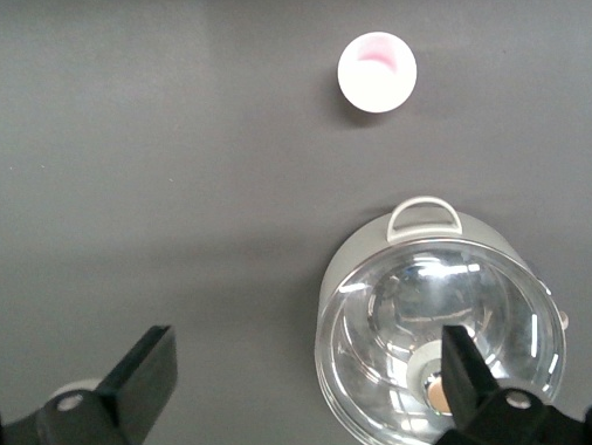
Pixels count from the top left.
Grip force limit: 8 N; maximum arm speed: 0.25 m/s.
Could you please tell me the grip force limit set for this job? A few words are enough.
8 N

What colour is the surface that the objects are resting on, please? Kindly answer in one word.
Grey

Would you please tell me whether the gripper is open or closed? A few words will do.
The gripper is open.

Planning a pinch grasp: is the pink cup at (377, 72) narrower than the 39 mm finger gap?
Nope.

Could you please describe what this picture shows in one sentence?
Two dark gripper fingers reach in from the bottom of the view above a plain surface, with a pale pot under a clear lid on the right and a small round cup near the top.

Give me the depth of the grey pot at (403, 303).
552 mm.

